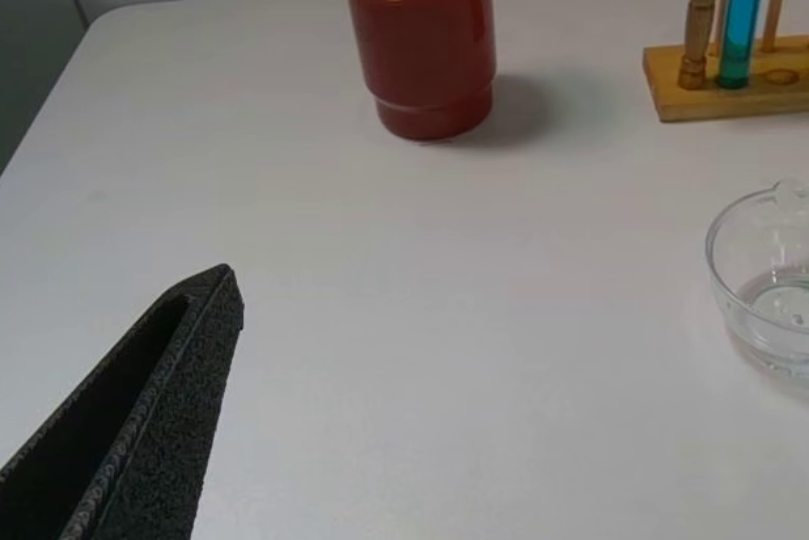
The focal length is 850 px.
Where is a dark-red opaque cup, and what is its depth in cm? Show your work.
Pixel: (447, 77)
Opposite edges: (356, 38), (492, 36)
Apparent size = sqrt((492 - 356)**2 + (38 - 36)**2) = 136 px
Physical size ~ 7.3 cm
Depth = focal length * physical size / apparent size = 850 * 7.3 / 136 = 45.6 cm
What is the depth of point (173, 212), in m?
0.454
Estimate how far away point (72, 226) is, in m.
0.452
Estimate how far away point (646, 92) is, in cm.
50.7
